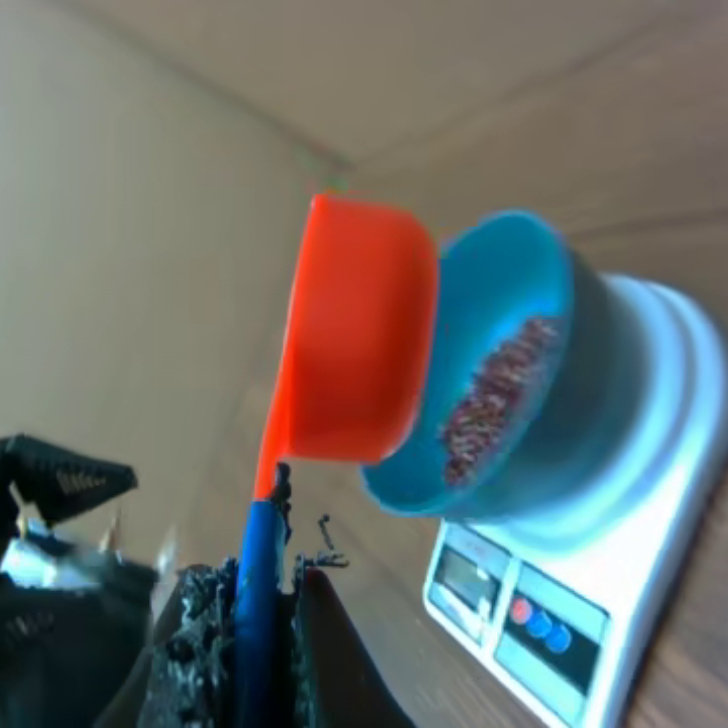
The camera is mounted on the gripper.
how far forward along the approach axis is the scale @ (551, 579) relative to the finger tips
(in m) 0.179
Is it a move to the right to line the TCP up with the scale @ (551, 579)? yes
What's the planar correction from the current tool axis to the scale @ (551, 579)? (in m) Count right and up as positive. 0.134, -0.161
